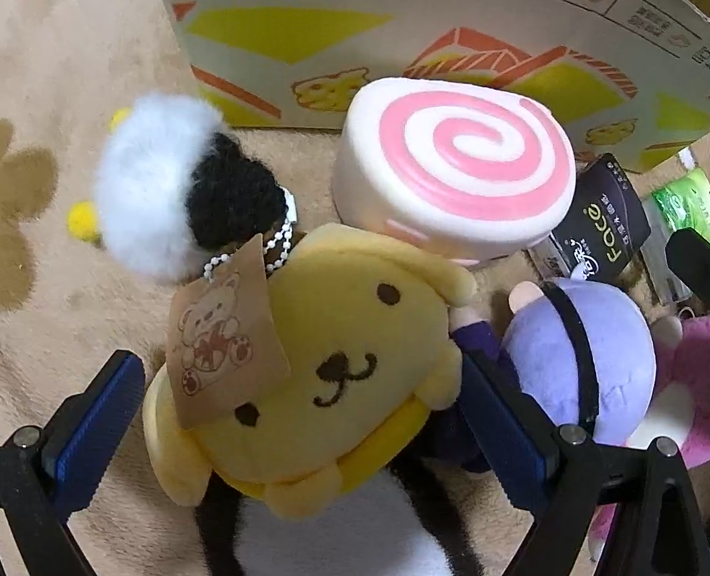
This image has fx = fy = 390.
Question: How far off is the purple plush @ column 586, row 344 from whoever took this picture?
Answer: 10.6 centimeters

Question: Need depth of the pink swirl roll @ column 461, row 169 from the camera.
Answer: 10.1 centimeters

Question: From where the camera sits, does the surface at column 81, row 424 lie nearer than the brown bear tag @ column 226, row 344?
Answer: yes

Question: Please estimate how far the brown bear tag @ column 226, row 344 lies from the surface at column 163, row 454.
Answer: 3.8 centimeters

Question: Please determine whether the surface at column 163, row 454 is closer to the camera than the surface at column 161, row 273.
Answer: yes

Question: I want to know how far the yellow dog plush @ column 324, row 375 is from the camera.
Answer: 8.9 centimeters

